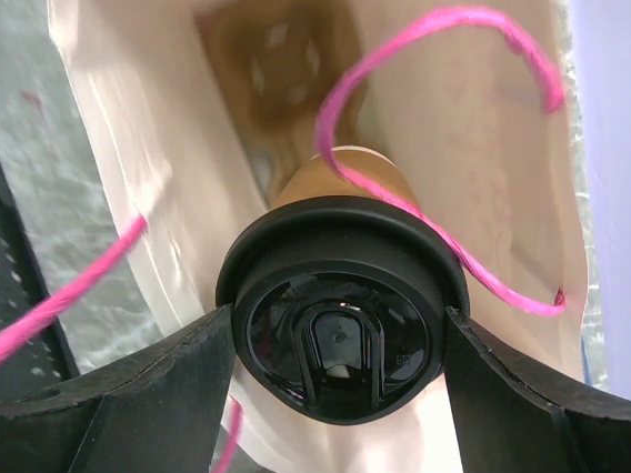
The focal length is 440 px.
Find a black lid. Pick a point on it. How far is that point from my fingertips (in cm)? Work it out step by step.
Where the fingertips would meet: pixel (337, 318), depth ≈ 14.9 cm
Black lid: pixel (340, 283), depth ≈ 13.2 cm
Forward = object depth - fingertip depth = 13.2 - 14.9 = -1.7 cm
Right of the fingertips ≈ 0.2 cm
Down from the fingertips ≈ -1.3 cm
Distance = sqrt(forward^2 + right^2 + down^2) = sqrt((-1.7)^2 + 0.2^2 + (-1.3)^2) = 2.1 cm
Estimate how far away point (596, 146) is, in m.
0.657
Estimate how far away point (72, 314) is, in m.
0.325
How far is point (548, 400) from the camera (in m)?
0.072
